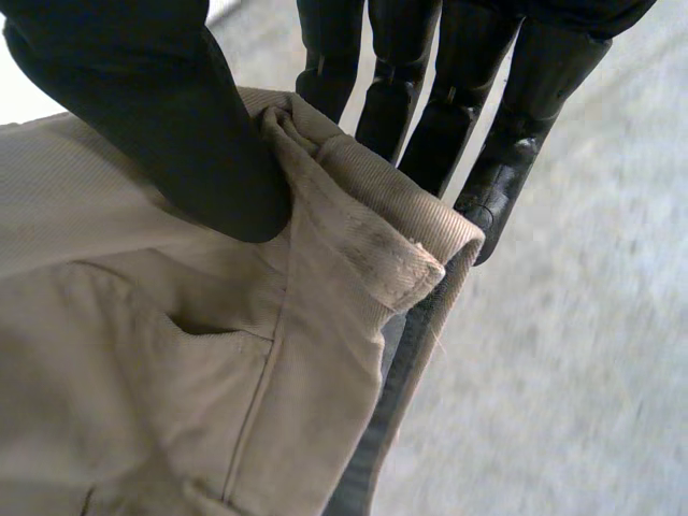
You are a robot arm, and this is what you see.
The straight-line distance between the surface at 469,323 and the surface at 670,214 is 0.293m.
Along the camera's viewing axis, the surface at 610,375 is 0.517m out.
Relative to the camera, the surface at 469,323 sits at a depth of 0.570m.
